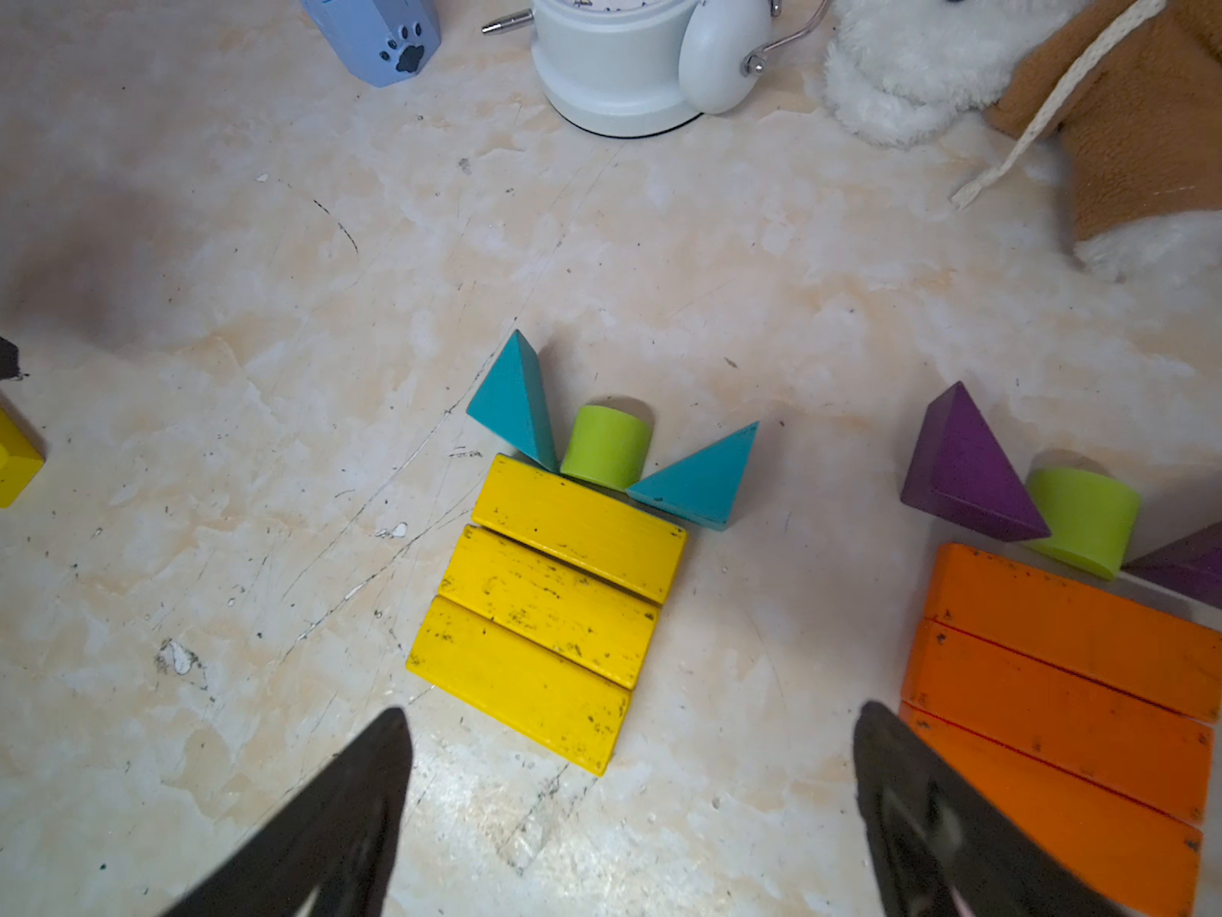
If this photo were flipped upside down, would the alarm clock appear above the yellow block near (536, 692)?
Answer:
no
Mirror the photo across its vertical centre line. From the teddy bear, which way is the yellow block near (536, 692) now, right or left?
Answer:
right
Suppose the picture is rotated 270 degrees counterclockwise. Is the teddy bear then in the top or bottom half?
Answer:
bottom
